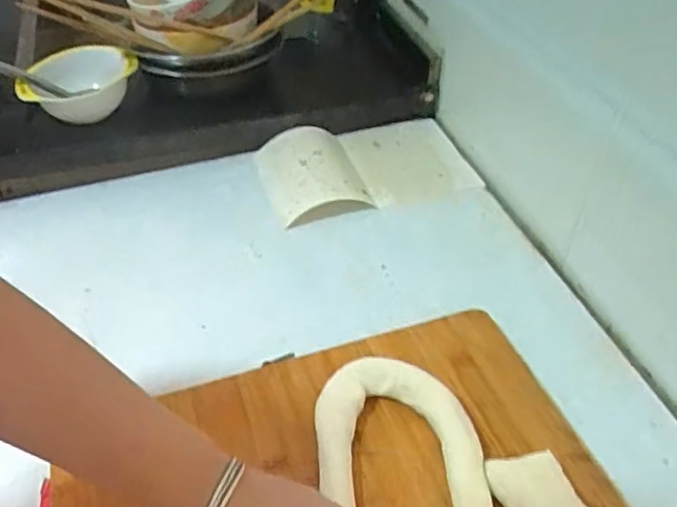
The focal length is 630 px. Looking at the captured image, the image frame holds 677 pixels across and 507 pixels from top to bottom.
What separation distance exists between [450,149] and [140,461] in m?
0.539

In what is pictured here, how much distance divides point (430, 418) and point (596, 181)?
44.7 cm

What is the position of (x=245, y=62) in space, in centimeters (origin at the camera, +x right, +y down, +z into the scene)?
(-10.6, -21.9, 71.5)

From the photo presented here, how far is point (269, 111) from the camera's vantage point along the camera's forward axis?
75.3cm

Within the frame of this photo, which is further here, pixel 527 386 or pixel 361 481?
pixel 527 386

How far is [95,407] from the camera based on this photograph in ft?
1.096

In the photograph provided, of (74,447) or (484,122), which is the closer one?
(74,447)

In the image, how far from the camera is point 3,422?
0.327 m

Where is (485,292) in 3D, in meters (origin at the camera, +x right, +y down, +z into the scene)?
(0.136, 0.036, 0.600)

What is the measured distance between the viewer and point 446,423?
1.483ft

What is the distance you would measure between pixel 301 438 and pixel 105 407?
0.171 metres

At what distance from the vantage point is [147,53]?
2.334 feet

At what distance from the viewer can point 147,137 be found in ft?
2.436

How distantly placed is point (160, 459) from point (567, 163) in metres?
0.600

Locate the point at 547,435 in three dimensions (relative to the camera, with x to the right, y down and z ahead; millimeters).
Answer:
(151, 132, 475)

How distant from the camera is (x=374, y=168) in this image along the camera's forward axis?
2.488 feet

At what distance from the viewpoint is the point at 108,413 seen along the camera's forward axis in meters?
0.337

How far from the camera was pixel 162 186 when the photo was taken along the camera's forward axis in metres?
0.743

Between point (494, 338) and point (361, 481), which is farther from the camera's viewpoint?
point (494, 338)

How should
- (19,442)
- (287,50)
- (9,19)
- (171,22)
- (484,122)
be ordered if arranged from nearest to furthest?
1. (19,442)
2. (171,22)
3. (484,122)
4. (287,50)
5. (9,19)

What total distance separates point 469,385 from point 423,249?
0.173 metres

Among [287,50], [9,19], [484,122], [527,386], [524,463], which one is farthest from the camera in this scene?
[9,19]

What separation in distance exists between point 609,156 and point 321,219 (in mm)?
356
